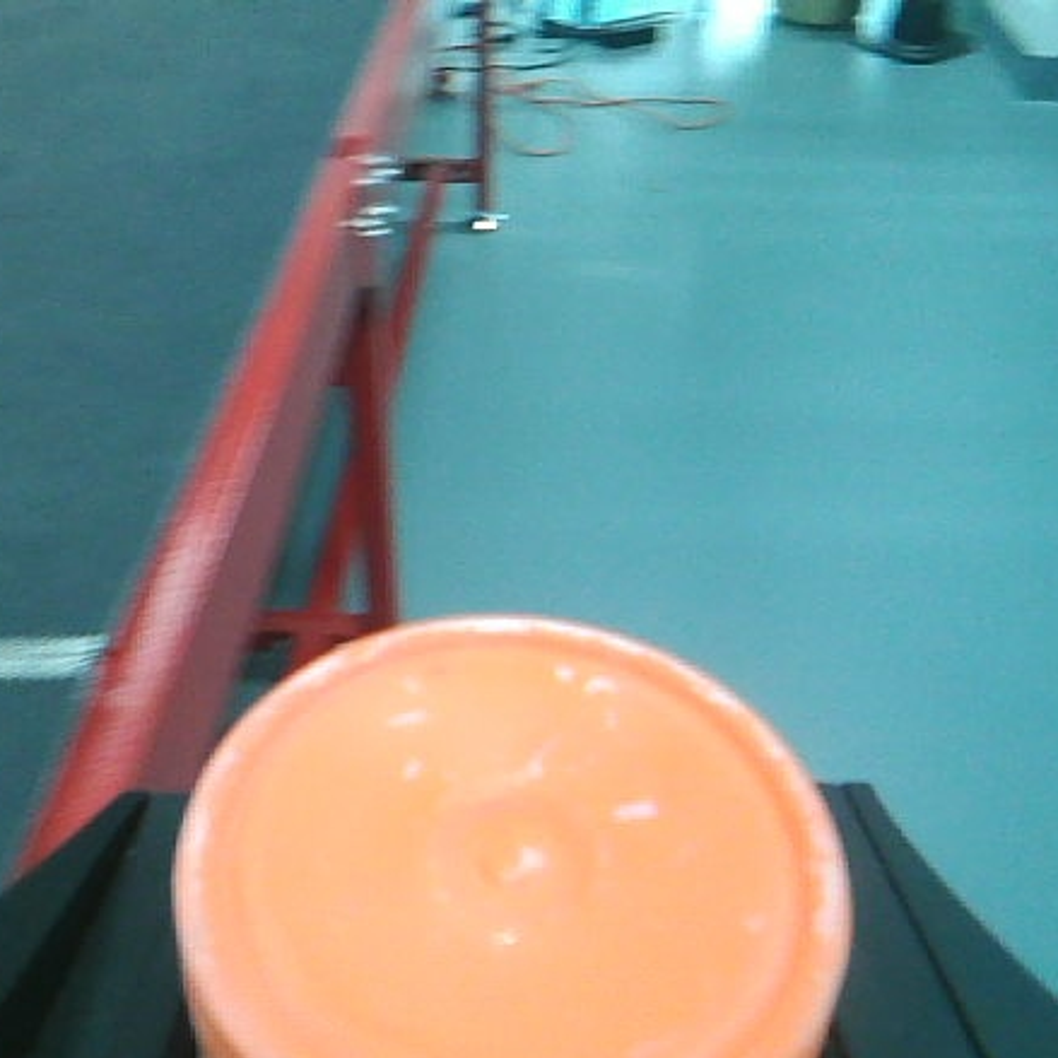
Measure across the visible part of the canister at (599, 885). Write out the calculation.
Real span ≈ 4.9 cm
Opposite edges: (174, 885), (849, 885)
Span in the image = 849 - 174 = 675 px
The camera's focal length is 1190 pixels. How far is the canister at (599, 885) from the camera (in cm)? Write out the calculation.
Depth = focal length × real span / span in the image = 1190 × 4.9 / 675 = 8.6 cm
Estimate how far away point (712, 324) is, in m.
2.237
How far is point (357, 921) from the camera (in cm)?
8.5
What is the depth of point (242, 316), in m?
0.841
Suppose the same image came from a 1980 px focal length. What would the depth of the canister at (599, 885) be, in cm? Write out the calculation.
Depth = focal length × real span / span in the image = 1980 × 4.9 / 675 = 14.4 cm
